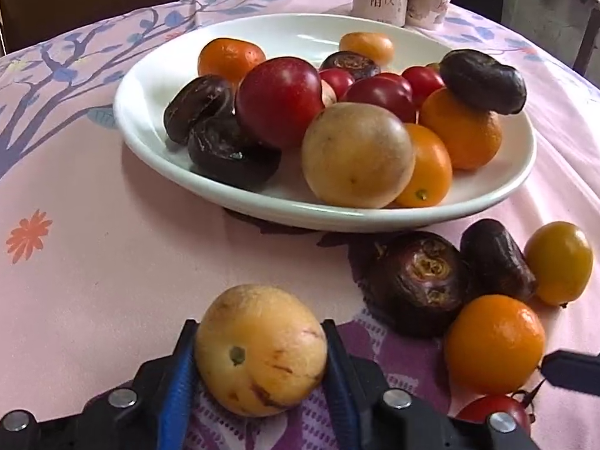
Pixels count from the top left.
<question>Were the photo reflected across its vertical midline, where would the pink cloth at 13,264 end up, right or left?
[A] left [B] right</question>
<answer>[B] right</answer>
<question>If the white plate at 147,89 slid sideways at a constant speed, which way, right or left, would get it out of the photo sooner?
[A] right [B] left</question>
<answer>[B] left</answer>
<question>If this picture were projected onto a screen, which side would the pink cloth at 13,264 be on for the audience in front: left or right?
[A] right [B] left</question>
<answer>[B] left</answer>
